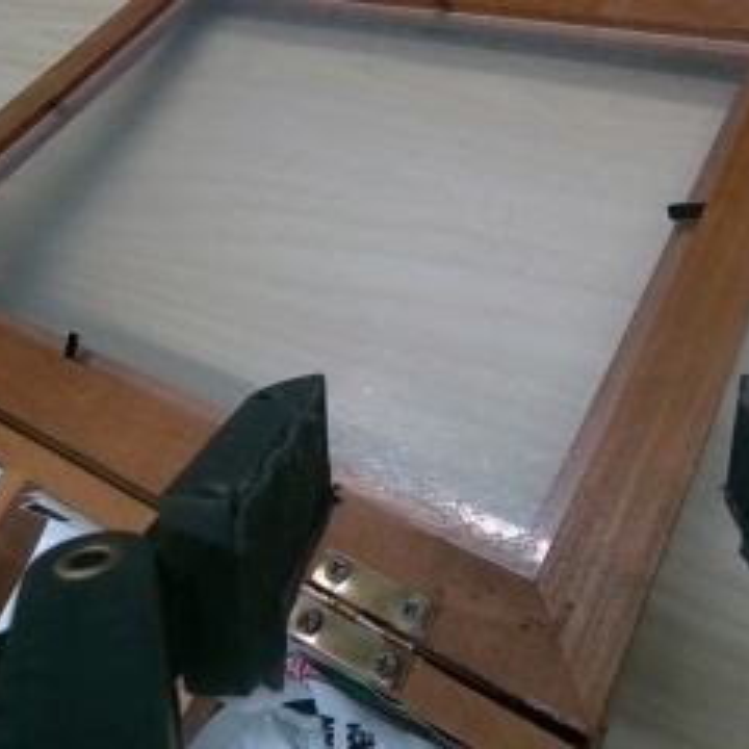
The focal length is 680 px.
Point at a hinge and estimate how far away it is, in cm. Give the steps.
Position in the image: (363, 619)
Endpoints: (337, 667), (383, 575)
Apparent size = √((383 − 337)² + (667 − 575)²) = 103 px
Physical size ≈ 1.6 cm
Distance = focal length × physical size ÷ apparent size = 680 × 1.6 ÷ 103 = 10.6 cm
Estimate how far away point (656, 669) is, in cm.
14.7
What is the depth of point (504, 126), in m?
0.22
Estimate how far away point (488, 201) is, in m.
0.21
